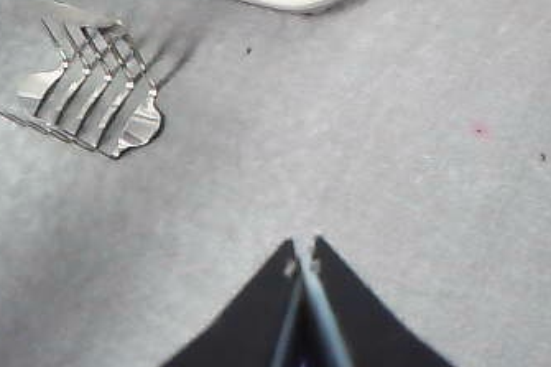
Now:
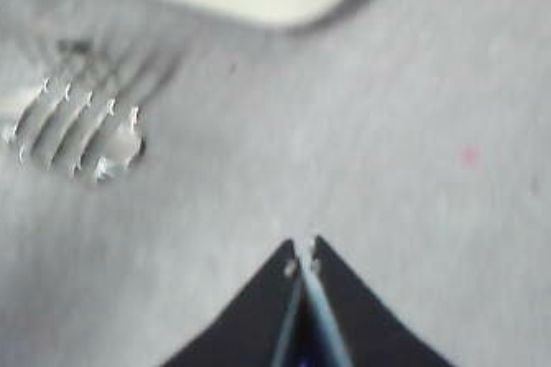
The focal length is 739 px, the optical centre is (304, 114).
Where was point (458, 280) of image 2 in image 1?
[469, 247]
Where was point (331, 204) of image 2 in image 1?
[346, 177]
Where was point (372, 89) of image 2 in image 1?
[385, 69]
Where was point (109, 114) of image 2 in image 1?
[128, 95]
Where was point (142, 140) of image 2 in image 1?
[161, 118]
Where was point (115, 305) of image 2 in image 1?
[137, 274]
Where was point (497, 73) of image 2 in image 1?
[506, 52]
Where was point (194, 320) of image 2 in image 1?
[214, 287]
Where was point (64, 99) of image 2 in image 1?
[85, 81]
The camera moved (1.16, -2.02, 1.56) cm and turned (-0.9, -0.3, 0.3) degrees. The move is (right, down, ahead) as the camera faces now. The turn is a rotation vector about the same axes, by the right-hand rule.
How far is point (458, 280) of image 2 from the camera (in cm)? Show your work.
Same point in image 1: (469, 247)
Lens distortion: small
Without the rotation = (469, 247) rotated by (0.9, 0.3, -0.3) degrees = (473, 234)
Parallax in y = 234 - 280 = -46 px
Pixels from centre = 234 - 114 = 120 px
Depth = (focal length * move down - pixels from centre * move ahead) / parallax = (739 * (-2.02) - 120 * 1.56) / (-46) = (-1492.78 - 187.2) / (-46) = -1679.98 / (-46) = 36.5 cm
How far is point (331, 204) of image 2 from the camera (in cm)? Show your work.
Same point in image 1: (346, 177)
Lens distortion: small
Without the rotation = (346, 177) rotated by (0.9, 0.3, -0.3) degrees = (350, 165)
Parallax in y = 165 - 204 = -39 px
Pixels from centre = 165 - 114 = 51 px
Depth = (focal length * move down - pixels from centre * move ahead) / parallax = (739 * (-2.02) - 51 * 1.56) / (-39) = (-1492.78 - 79.56) / (-39) = -1572.34 / (-39) = 40.3 cm
